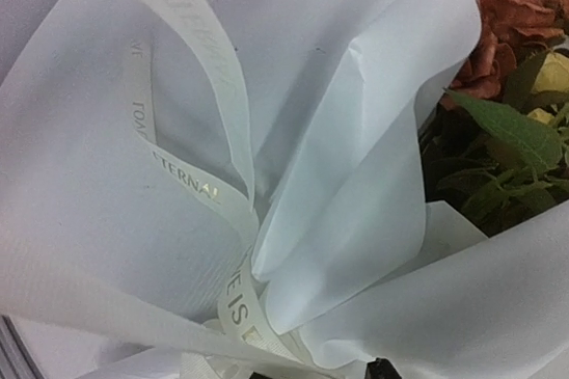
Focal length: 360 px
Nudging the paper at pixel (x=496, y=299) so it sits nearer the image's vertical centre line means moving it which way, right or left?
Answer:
Left.
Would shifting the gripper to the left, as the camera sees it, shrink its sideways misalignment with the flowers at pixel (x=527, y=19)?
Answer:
No.
